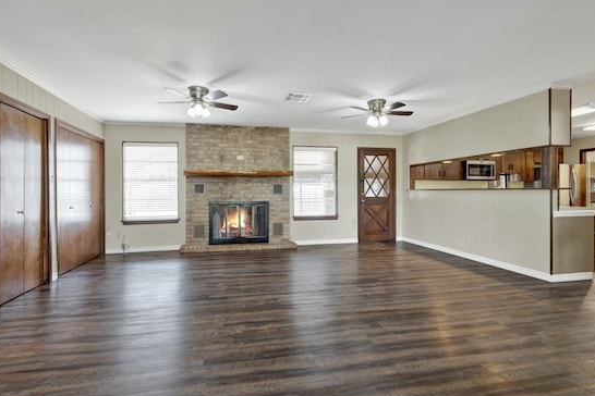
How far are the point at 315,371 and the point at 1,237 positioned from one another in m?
3.61

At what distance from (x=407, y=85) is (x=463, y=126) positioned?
88.8 inches

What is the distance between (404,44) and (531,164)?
5.82m

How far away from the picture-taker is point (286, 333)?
2.79 meters

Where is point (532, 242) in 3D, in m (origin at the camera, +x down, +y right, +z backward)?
(0.63, 3.40, -4.63)

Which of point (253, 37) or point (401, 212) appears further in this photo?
point (401, 212)

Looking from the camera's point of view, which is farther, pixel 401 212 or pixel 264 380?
pixel 401 212

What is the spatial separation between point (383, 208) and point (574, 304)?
178 inches

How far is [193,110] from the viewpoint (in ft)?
14.1

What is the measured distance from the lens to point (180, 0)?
2.25 meters

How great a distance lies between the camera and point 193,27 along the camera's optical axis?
2639 millimetres

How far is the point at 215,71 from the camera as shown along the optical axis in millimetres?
3608

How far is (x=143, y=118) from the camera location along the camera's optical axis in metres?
5.91

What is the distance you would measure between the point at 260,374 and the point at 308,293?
5.71 ft

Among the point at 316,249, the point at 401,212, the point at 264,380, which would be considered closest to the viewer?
the point at 264,380

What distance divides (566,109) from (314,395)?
4947 millimetres

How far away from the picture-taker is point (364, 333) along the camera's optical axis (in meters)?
2.80

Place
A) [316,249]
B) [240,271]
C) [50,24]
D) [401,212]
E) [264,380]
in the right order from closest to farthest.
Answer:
[264,380], [50,24], [240,271], [316,249], [401,212]

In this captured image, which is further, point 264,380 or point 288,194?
point 288,194

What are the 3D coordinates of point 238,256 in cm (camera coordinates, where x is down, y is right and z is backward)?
(112, -116, -603)

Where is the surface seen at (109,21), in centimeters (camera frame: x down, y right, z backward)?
(-148, -157, -250)

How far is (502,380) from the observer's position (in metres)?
2.15

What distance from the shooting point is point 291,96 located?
466 centimetres
